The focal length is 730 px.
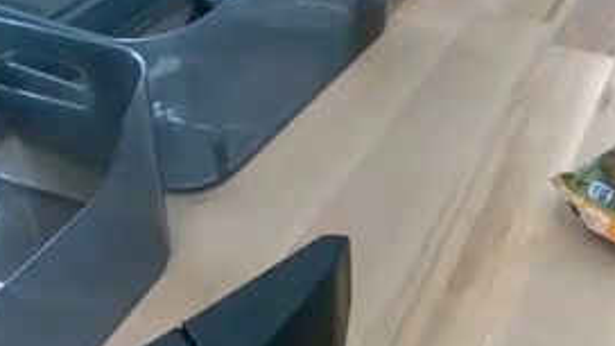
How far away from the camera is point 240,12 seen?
0.303m

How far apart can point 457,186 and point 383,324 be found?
78mm

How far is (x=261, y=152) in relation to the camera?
0.351 metres

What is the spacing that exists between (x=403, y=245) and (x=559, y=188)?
0.068 m

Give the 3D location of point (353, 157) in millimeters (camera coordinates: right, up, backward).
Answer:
(22, 7, -339)

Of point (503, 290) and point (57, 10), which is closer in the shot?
point (503, 290)

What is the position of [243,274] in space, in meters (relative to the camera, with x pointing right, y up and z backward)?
(-0.023, -0.039, -0.296)

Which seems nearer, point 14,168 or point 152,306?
point 152,306

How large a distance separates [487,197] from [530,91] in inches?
3.27

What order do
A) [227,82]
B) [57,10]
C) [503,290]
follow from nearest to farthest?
[503,290]
[227,82]
[57,10]

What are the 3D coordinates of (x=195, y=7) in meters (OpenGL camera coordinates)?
(-0.061, 0.094, -0.434)

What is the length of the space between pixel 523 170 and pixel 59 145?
19.9cm

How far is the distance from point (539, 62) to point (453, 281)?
0.161 meters

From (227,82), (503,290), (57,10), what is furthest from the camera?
(57,10)

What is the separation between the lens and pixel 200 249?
0.308 m

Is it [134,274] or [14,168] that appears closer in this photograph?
[134,274]

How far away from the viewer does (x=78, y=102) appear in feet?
1.008

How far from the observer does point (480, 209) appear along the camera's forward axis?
11.97 inches

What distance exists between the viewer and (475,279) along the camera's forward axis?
0.905ft

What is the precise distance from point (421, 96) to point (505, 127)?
0.160 ft

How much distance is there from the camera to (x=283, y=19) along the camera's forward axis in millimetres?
328

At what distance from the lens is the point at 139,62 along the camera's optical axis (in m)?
0.266

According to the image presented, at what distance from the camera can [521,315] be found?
26.0 cm
